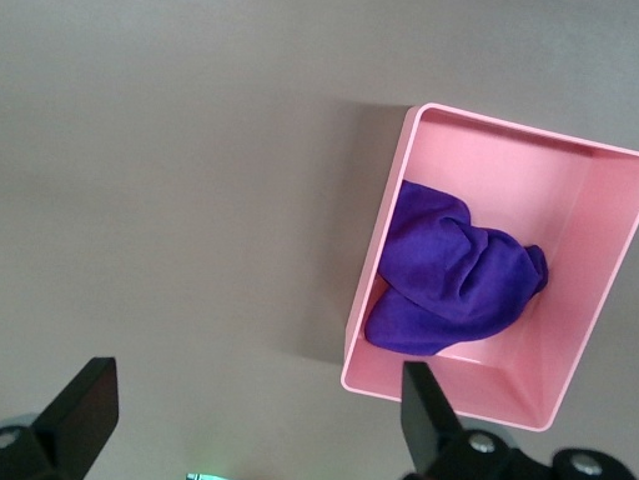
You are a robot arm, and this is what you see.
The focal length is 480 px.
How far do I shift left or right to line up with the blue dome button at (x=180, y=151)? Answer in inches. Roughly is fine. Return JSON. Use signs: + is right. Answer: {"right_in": null}
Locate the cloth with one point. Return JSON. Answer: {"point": [449, 286]}
